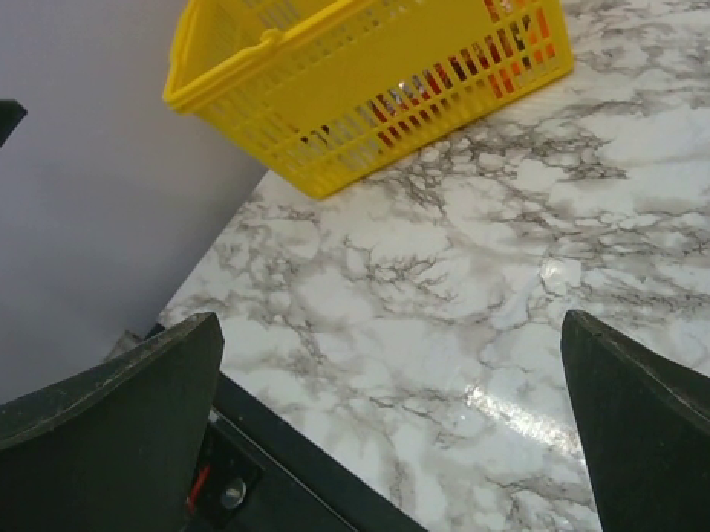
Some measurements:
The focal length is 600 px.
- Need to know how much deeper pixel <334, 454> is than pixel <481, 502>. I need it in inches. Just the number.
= 4.3
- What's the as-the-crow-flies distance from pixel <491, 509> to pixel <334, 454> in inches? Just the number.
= 6.9
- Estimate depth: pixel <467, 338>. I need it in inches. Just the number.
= 22.7
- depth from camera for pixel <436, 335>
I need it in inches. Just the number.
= 23.5
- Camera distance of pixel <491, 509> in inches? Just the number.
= 18.7
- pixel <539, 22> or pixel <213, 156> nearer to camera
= pixel <539, 22>
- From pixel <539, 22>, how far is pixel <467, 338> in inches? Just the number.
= 13.7
